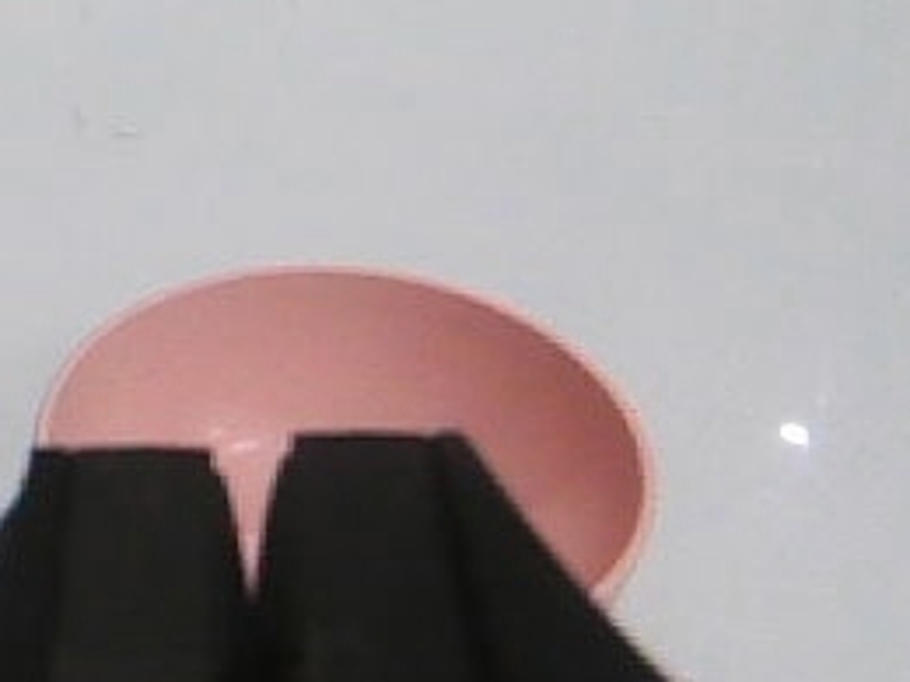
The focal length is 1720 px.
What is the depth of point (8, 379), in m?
0.487
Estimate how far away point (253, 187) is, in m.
0.586
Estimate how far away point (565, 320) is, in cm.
52.1
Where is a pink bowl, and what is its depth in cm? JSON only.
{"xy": [232, 365], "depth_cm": 43.0}
